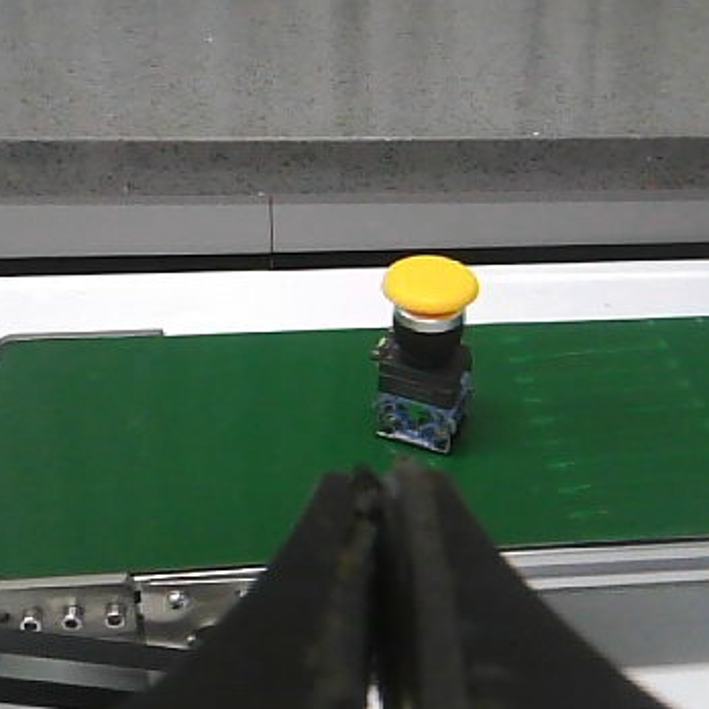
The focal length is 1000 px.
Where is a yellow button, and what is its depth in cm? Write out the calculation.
Location: (430, 286)
Edge pixels: (384, 286), (477, 286)
Size in the image = 477 - 384 = 93 px
Real size ≈ 3.7 cm
Distance from the camera = focal length × real size / size in the image = 1000 × 3.7 / 93 = 39.8 cm
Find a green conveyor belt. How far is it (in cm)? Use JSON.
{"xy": [119, 453], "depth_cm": 40.9}
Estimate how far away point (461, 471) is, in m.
0.40
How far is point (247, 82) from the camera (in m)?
0.70
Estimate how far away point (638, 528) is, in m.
0.38
